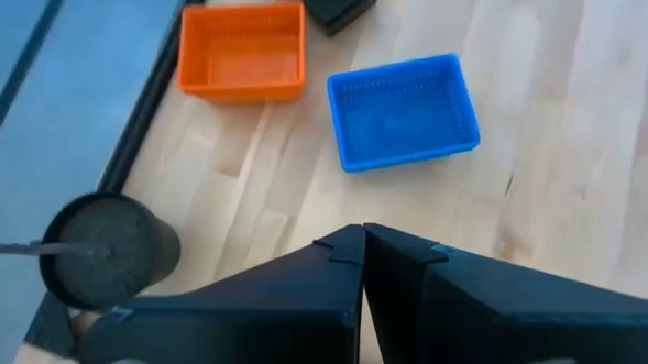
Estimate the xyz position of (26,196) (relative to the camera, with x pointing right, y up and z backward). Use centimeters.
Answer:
(-110.4, -5.3, -132.3)

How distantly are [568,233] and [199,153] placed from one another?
484 millimetres

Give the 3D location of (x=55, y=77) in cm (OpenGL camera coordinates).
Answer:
(-105.7, 41.2, -140.1)

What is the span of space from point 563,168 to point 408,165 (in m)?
0.200

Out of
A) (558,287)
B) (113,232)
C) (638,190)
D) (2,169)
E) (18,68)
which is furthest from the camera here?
(18,68)

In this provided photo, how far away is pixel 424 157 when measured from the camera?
41.5cm

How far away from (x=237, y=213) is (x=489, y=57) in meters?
0.409

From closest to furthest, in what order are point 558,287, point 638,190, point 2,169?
1. point 558,287
2. point 638,190
3. point 2,169

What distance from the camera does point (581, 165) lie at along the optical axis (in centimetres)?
45.2

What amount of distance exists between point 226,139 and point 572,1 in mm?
540

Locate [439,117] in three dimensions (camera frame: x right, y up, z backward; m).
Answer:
(0.152, 0.086, -0.467)

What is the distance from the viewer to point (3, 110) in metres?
1.492

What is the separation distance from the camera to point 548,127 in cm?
46.7

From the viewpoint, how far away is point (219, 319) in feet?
0.123

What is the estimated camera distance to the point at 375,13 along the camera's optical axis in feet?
1.722

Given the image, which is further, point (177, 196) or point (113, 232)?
point (177, 196)

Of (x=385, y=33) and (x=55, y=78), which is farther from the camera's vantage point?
(x=55, y=78)

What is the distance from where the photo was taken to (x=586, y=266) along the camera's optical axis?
0.421 m

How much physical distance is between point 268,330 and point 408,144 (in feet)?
1.459

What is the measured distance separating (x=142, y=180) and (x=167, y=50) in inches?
7.69

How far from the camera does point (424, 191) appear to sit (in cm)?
45.5

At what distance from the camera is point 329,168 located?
0.469 m

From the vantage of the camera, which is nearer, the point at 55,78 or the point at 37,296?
the point at 37,296
